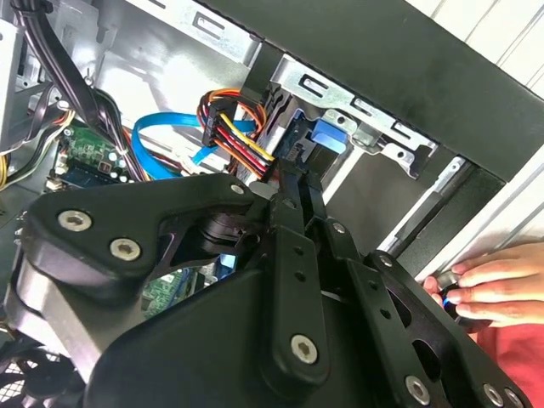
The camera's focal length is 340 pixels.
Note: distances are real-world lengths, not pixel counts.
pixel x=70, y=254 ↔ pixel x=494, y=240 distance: 45.4 cm
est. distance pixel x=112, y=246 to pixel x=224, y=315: 2.7 cm
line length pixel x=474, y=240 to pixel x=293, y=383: 41.4 cm
